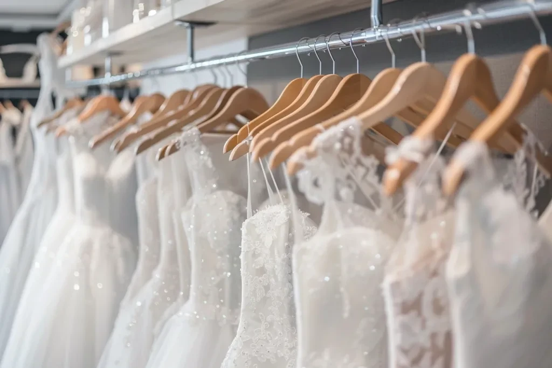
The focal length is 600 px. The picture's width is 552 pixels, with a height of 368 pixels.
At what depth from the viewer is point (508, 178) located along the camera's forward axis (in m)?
0.69

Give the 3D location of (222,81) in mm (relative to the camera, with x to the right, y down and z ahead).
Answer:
(-192, -367, 2148)

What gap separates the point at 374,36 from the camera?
2.73 ft

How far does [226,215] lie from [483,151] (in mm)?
675

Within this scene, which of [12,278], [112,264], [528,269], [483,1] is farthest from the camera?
[12,278]

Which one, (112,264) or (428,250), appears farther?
(112,264)

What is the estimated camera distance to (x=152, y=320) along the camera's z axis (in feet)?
4.48

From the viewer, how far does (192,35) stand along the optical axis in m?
1.47

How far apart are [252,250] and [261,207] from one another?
0.31ft

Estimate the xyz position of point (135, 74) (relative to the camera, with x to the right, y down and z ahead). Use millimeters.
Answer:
(-408, -318, 1743)

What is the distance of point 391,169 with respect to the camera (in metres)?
0.60

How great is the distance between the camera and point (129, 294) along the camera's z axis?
1.46 m

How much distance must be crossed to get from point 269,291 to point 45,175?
1366 millimetres

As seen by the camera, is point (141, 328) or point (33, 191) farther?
point (33, 191)

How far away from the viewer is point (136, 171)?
1.69m

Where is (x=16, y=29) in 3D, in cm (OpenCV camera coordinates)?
(-159, -95, 369)

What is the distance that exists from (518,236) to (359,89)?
14.1 inches

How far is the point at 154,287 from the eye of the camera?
137 centimetres

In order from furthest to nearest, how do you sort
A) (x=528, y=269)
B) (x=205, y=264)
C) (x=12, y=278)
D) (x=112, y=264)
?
1. (x=12, y=278)
2. (x=112, y=264)
3. (x=205, y=264)
4. (x=528, y=269)

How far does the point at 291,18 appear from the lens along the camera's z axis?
4.38 feet

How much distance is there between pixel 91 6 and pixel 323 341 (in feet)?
6.12
